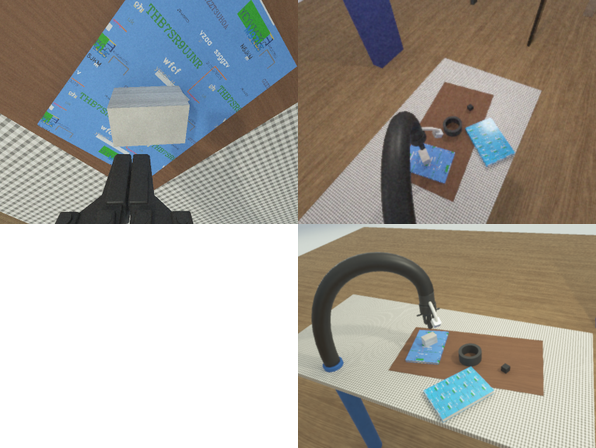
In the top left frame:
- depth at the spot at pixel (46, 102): 0.186 metres
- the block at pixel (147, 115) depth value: 0.136 metres
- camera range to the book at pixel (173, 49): 0.154 metres
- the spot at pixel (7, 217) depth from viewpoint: 1.561 metres
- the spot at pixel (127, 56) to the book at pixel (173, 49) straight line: 0.043 metres
